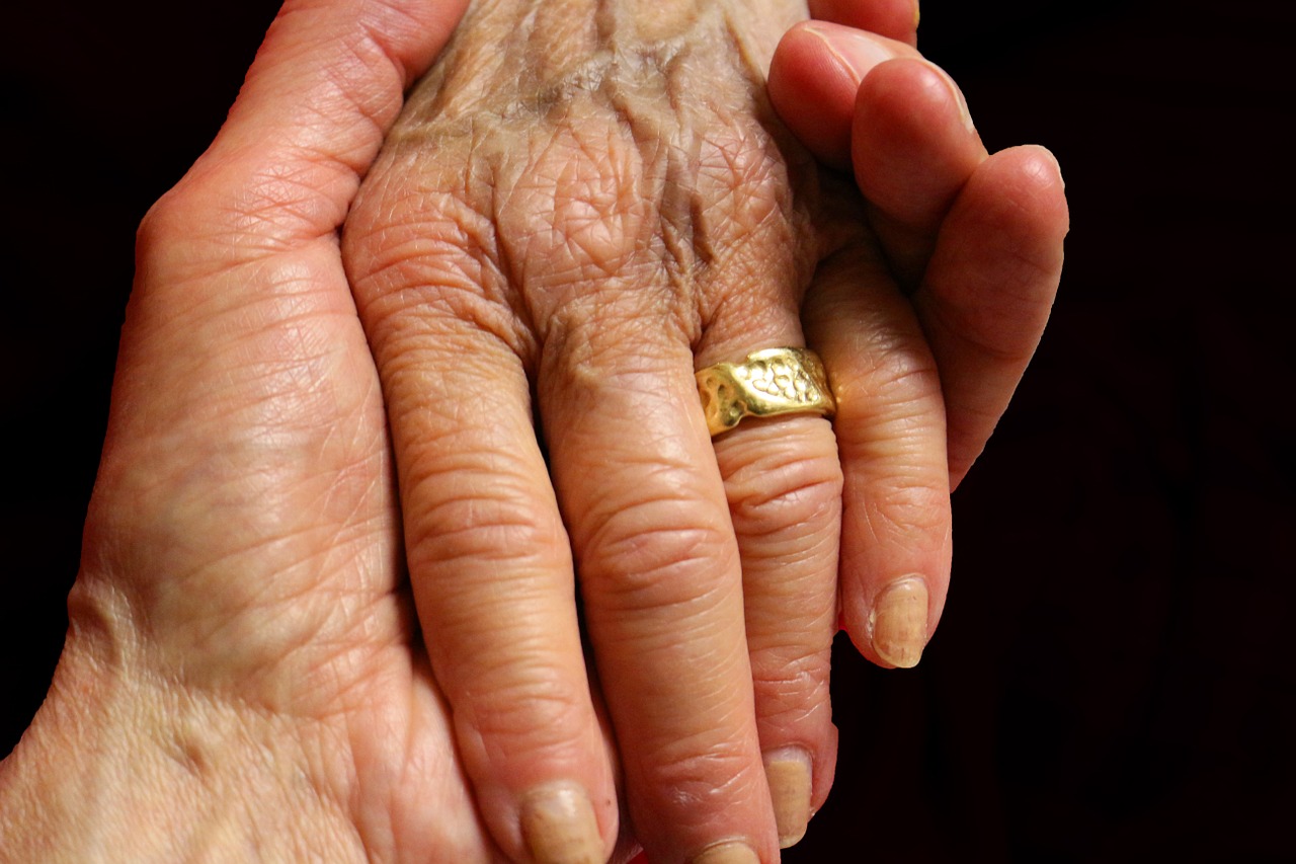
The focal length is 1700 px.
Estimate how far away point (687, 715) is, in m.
0.224
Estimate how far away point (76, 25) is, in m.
0.257
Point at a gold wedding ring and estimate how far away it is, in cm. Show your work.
Pixel: (764, 387)
Opposite edges: (700, 396), (827, 378)
Size in pixels = √((827 - 700)² + (396 - 378)²) = 128 px
Real size ≈ 1.8 cm
Distance from the camera = focal length · real size / size in pixels = 1700 · 1.8 / 128 = 23.9 cm
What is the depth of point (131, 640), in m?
0.225
